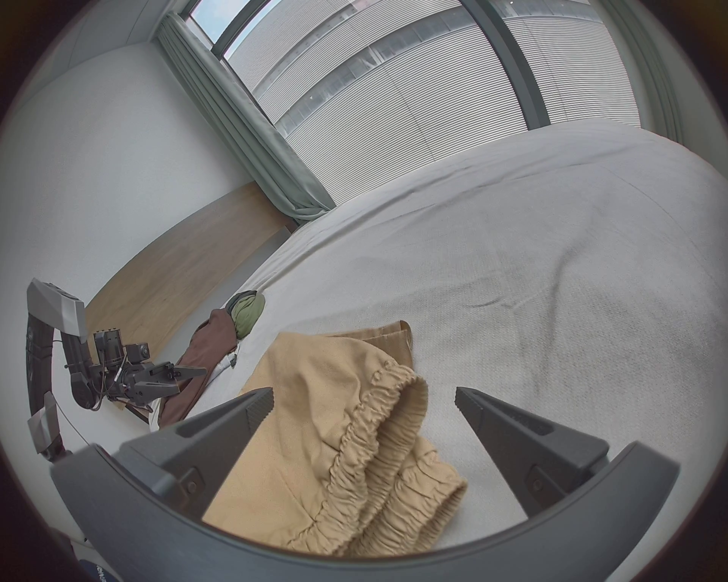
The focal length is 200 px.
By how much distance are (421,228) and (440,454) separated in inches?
12.61

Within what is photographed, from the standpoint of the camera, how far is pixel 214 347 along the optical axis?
39.0cm

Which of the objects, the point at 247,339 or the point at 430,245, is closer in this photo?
the point at 430,245

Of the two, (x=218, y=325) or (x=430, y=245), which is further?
(x=218, y=325)

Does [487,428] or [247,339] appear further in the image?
[247,339]

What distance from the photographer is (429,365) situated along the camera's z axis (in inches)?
5.74

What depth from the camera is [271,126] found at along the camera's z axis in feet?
3.02

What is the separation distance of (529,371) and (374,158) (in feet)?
4.01

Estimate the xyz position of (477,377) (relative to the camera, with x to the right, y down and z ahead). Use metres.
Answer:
(0.078, 0.059, 0.117)

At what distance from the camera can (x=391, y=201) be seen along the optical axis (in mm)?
551

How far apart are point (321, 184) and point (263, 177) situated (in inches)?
15.03

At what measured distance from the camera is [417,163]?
0.96m

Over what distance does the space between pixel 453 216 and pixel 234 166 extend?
1470mm

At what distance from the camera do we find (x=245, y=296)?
1.721 feet

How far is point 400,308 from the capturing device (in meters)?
0.21

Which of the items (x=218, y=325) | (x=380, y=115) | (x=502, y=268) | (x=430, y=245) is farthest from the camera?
(x=380, y=115)

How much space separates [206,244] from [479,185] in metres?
1.18

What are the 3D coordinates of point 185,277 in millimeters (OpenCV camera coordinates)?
(-852, -68, 737)

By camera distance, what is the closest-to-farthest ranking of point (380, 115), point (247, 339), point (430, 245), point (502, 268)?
1. point (502, 268)
2. point (430, 245)
3. point (247, 339)
4. point (380, 115)

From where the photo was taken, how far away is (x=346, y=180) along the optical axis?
1136 millimetres

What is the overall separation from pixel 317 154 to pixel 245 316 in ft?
3.63

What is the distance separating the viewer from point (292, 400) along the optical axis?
154 mm

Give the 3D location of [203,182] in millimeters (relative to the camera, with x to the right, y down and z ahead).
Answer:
(-960, -659, 879)
